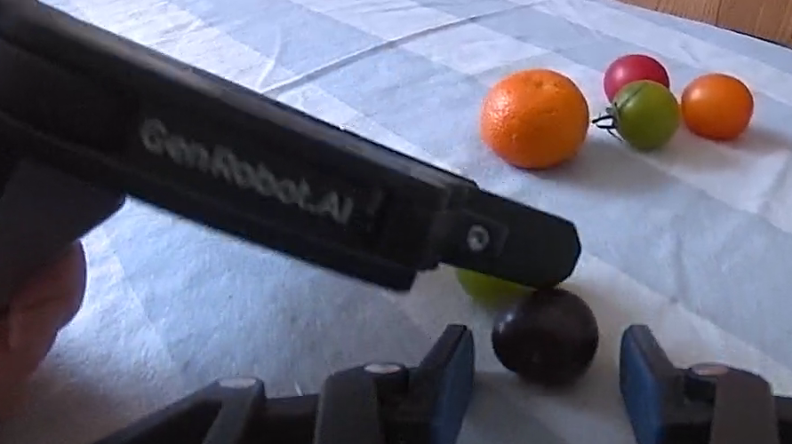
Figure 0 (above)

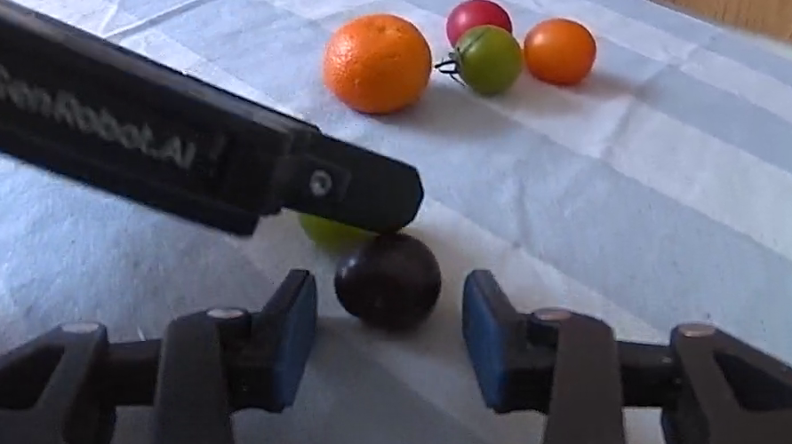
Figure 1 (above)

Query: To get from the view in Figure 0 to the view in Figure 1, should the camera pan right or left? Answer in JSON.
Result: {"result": "right"}
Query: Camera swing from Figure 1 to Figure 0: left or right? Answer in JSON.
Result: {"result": "left"}
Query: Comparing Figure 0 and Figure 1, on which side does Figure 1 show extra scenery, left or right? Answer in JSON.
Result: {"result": "right"}
